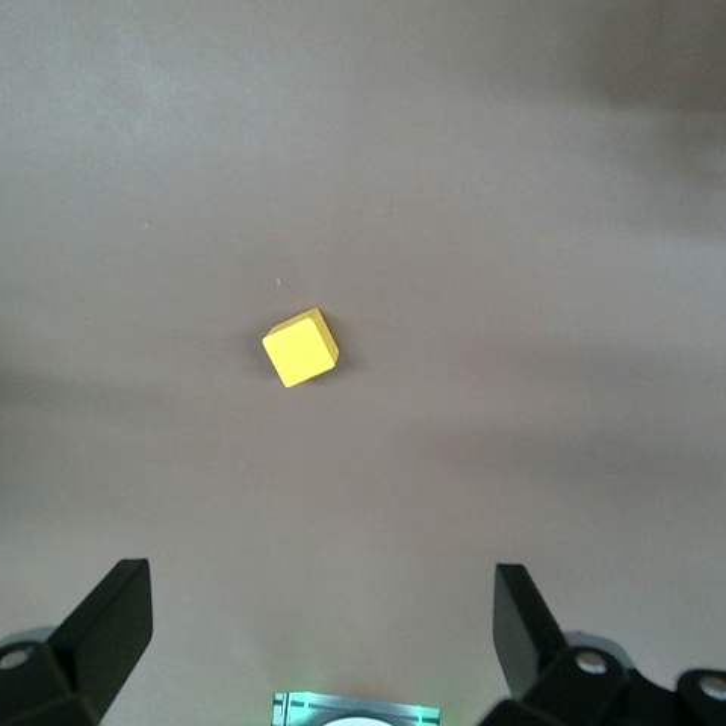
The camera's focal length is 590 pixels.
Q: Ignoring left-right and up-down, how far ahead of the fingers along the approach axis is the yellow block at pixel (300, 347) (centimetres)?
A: 35.3cm
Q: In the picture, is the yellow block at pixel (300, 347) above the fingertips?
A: Yes
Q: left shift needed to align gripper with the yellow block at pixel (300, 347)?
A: Yes
